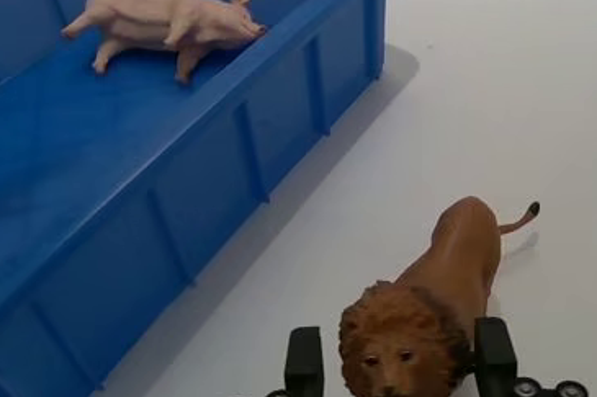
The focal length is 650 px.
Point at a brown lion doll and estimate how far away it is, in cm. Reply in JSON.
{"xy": [440, 272], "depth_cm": 18.4}
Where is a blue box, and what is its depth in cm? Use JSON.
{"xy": [107, 280], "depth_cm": 19.4}
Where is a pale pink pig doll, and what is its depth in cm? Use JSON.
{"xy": [170, 20], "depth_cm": 31.6}
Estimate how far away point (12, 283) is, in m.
0.157
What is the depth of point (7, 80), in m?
0.317
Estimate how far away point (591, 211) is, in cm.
26.5
